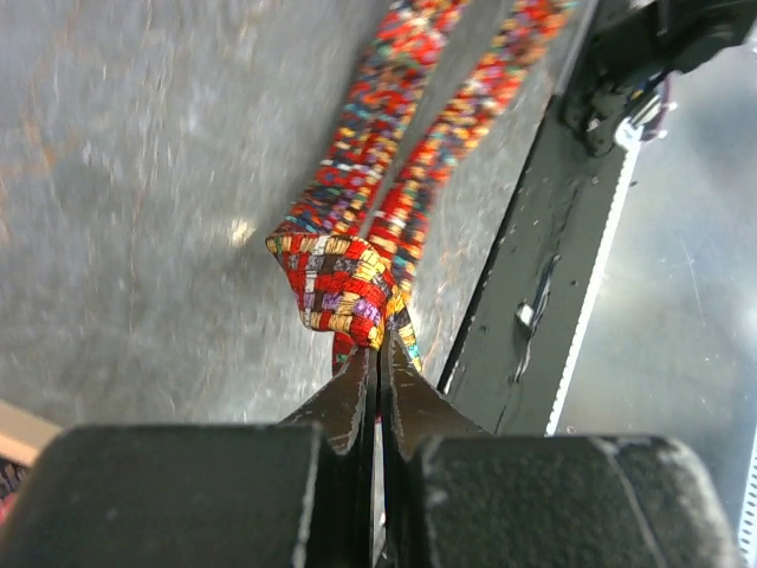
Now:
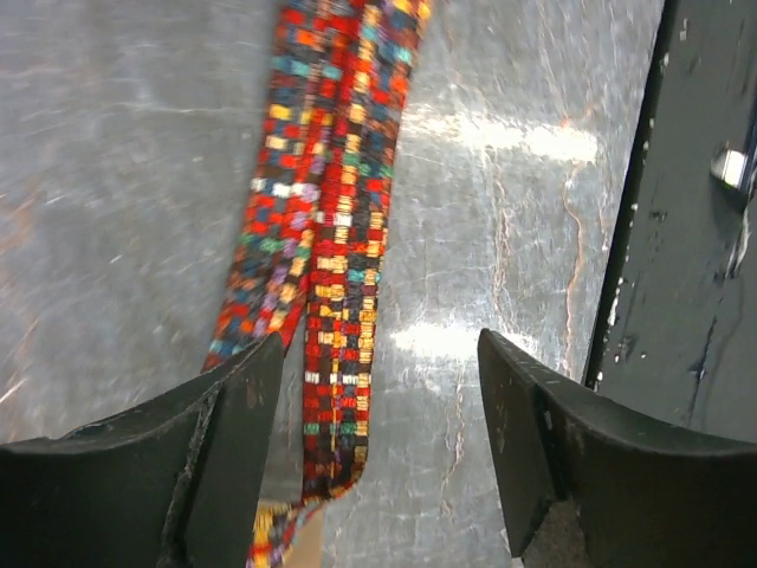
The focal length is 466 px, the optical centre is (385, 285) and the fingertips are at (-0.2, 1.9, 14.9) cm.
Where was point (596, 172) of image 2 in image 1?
[456, 288]
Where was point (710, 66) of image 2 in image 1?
[522, 254]
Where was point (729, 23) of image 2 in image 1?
[533, 234]
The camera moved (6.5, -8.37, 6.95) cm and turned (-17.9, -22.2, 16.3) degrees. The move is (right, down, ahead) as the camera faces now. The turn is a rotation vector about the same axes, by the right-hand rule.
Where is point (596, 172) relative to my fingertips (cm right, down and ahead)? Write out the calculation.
In image 1: (456, 288)
Lens distortion: small
With the camera's turn undone = (456, 288) rotated by (17.9, 22.2, -16.3) degrees = (647, 71)
Shift in y = 71 - 172 = -101 px
Pixels from centre = 71 - 285 = -214 px
Depth = (focal length · move down - pixels from centre · move ahead) / shift = (466 · (-8.37) - (-214) · 6.95) / (-101) = (-3900.42 - (-1487.3)) / (-101) = -2413.12 / (-101) = 23.9 cm
Right of the camera = (x - centre x) · depth / focal length = (596 - 385) · 23.9 / 466 = 10.8 cm
Down from the camera = (y - centre y) · depth / focal length = (172 - 285) · 23.9 / 466 = -5.8 cm
From the fingertips = (right, down, depth) - fingertips = (10.8, -5.8, 23.9) - (-0.2, 1.9, 14.9) = (11.0, -7.7, 9.0) cm
Between the fingers? no
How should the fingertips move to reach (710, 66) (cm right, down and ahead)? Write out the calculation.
In image 1: (522, 254)
Lens distortion: small
With the camera's turn undone = (522, 254) rotated by (17.9, 22.2, -16.3) degrees = (738, -11)
Shift in y = -11 - 66 = -77 px
Pixels from centre = -11 - 285 = -296 px
Depth = (focal length · move down - pixels from centre · move ahead) / shift = (466 · (-8.37) - (-296) · 6.95) / (-77) = (-3900.42 - (-2057.2)) / (-77) = -1843.22 / (-77) = 23.9 cm
Right of the camera ≈ 16.9 cm
Down from the camera ≈ -11.4 cm
From the fingertips = (right, down, depth) - fingertips = (16.9, -11.4, 23.9) - (-0.2, 1.9, 14.9) = (17.1, -13.3, 9.0) cm
Between the fingers? no
